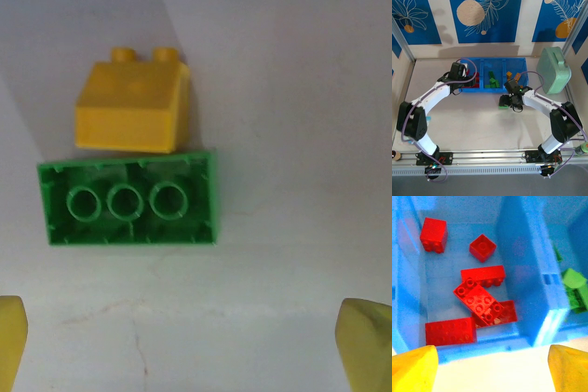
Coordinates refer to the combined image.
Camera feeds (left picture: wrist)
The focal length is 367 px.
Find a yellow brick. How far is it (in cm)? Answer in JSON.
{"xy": [130, 111], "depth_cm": 11.3}
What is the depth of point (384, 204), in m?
0.131
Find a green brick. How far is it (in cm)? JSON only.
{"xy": [128, 204], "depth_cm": 13.4}
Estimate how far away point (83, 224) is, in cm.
14.2
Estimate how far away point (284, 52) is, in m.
0.129
